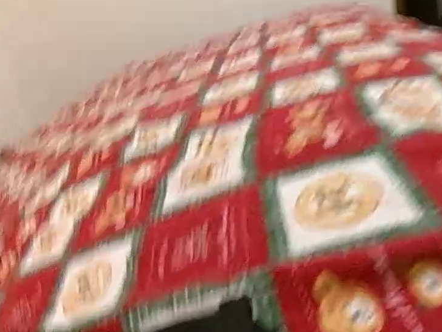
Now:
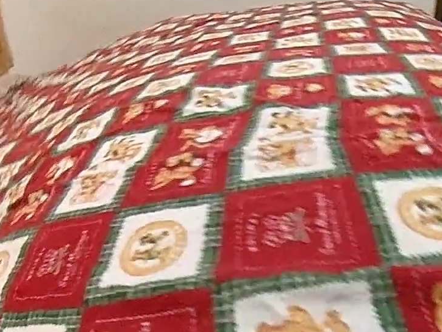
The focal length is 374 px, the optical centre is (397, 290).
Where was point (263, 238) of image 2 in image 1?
[171, 260]
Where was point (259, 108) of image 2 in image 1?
[189, 137]
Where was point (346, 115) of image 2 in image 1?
[264, 125]
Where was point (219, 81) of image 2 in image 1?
[160, 117]
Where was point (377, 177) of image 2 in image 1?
[281, 179]
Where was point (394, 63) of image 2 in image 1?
[325, 63]
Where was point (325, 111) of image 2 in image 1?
[246, 125]
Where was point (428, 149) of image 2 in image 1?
[336, 139]
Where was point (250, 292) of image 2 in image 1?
[151, 315]
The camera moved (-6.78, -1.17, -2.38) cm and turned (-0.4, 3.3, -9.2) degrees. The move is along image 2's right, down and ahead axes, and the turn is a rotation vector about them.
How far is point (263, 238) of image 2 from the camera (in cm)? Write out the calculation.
Same point in image 1: (171, 260)
Lens distortion: too large to triangulate
Depth ≈ 22.2 cm
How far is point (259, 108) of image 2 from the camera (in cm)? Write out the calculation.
Same point in image 1: (189, 137)
Lens distortion: too large to triangulate
Depth ≈ 34.2 cm
